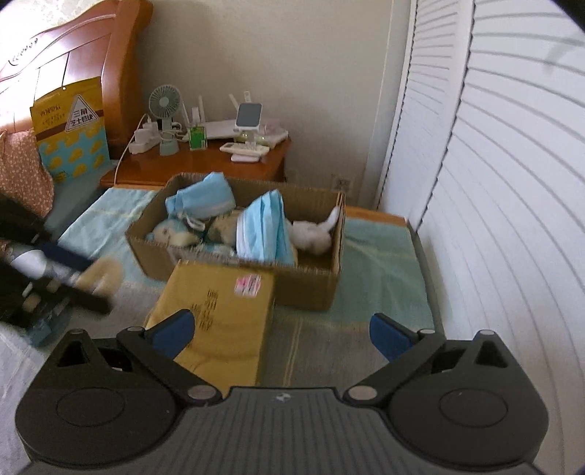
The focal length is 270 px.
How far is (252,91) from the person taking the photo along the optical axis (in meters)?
0.789

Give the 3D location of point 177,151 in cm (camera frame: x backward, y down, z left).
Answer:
(-74.5, -30.4, 31.7)

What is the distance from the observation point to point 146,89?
31.47 inches

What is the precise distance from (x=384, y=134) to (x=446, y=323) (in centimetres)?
71.7

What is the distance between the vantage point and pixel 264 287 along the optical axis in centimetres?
22.6

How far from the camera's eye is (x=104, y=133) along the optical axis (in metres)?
0.691

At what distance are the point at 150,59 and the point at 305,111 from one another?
61.2 cm

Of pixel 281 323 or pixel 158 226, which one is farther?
pixel 158 226

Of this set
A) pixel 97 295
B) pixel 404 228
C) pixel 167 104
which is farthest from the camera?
pixel 167 104

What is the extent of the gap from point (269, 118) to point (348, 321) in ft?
2.275

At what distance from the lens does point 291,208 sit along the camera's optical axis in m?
0.350

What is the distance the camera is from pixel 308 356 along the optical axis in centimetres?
23.9

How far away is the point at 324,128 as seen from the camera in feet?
2.756

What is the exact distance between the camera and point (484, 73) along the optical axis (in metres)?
0.194

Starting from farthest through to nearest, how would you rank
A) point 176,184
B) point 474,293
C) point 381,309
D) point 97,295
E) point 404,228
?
point 404,228, point 176,184, point 381,309, point 474,293, point 97,295

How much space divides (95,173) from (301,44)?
76.3cm

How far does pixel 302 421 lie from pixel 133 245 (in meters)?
0.271

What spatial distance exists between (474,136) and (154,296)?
41.5 cm

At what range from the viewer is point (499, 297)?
0.179 meters

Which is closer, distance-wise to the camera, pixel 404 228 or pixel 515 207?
pixel 515 207

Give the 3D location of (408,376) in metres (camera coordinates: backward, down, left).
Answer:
(-0.060, 0.032, -0.033)

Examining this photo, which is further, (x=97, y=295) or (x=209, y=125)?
(x=209, y=125)

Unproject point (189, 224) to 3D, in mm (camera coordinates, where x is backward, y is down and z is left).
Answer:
(-297, -31, 106)
